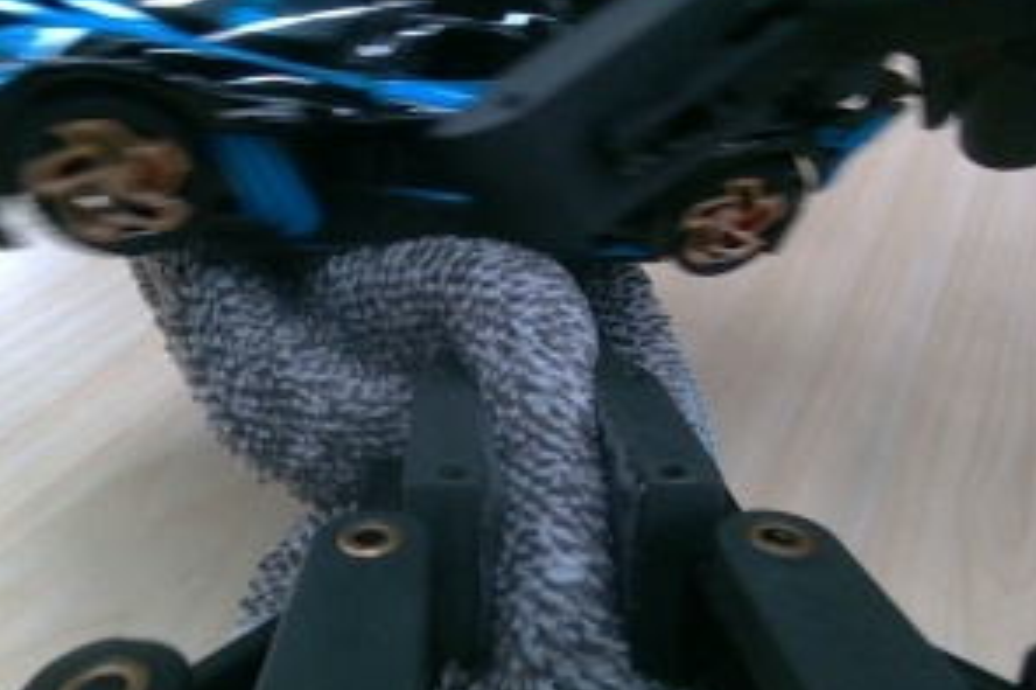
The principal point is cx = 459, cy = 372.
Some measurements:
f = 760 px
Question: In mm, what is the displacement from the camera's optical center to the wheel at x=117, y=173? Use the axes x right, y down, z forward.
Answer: (-40, -23, 88)

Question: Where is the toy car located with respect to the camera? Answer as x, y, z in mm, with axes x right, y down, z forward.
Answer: (-29, -31, 85)

